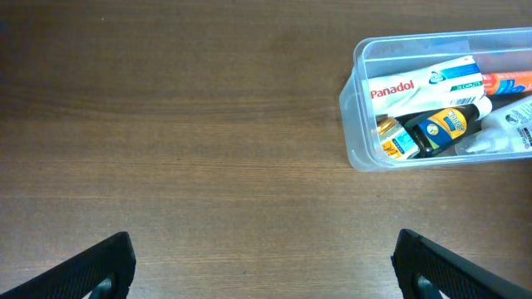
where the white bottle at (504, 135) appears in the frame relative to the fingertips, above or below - above
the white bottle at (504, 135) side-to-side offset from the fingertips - right: 29 cm
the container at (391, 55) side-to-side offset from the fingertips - right: 14 cm
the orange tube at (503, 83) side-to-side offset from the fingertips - right: 30 cm
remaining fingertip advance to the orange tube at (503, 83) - 27 cm
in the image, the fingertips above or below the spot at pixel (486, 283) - above
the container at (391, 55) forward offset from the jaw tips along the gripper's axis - 24 cm
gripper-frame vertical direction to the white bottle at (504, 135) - down
